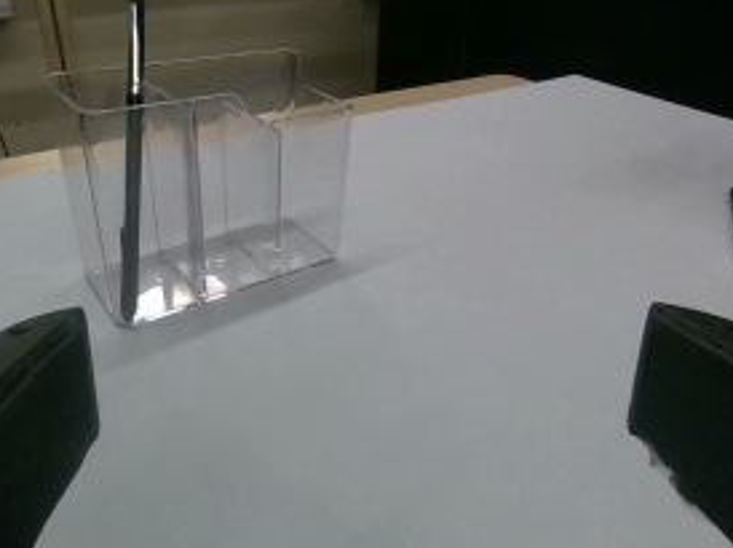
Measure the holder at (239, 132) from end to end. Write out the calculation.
Real size: about 13.1 cm
Opposite edges: (70, 203), (346, 155)
Size in the image = sqrt((346 - 70)^2 + (203 - 155)^2) = 280 px
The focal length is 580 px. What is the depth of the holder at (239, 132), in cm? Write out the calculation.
Depth = focal length * real size / size in the image = 580 * 13.1 / 280 = 27.1 cm
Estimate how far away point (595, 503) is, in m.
0.201
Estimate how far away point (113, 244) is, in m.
0.244
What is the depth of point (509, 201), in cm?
39.9
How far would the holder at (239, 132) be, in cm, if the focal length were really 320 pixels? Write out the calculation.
Depth = focal length * real size / size in the image = 320 * 13.1 / 280 = 15.0 cm
